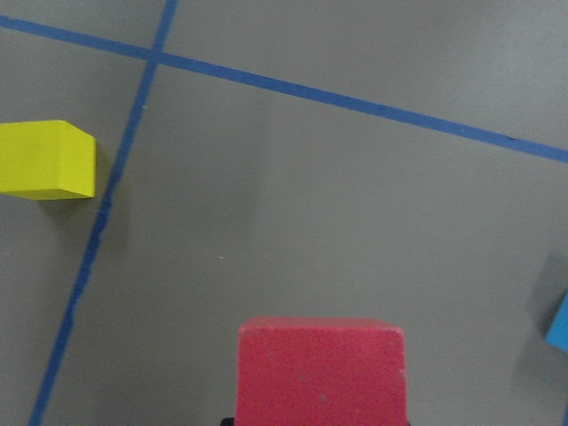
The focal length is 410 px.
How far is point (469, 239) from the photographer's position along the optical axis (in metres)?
0.33

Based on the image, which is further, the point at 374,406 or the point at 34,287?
the point at 34,287

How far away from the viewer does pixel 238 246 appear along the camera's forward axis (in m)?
0.33

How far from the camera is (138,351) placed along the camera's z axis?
327 millimetres

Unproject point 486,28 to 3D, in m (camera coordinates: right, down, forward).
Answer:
(0.166, -0.152, 0.335)

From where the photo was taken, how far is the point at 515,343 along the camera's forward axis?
0.32 metres

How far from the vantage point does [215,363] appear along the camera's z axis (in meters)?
0.32

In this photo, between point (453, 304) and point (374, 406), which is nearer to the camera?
point (374, 406)

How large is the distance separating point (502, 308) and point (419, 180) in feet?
0.39

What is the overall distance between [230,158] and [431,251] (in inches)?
6.96

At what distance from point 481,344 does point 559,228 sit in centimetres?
11.0

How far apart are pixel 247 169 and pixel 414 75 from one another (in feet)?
0.51

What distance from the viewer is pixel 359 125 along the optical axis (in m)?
0.33

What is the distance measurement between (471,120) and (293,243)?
0.571 feet

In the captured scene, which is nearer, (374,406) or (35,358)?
(374,406)

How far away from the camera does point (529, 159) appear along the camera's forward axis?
32.7 cm

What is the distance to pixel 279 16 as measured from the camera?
34.1 centimetres

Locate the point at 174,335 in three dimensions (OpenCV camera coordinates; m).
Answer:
(-0.087, 0.096, 0.326)

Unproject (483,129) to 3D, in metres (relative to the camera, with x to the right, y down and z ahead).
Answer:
(0.160, -0.069, 0.330)

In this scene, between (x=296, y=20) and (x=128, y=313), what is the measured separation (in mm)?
275

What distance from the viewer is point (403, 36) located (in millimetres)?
337
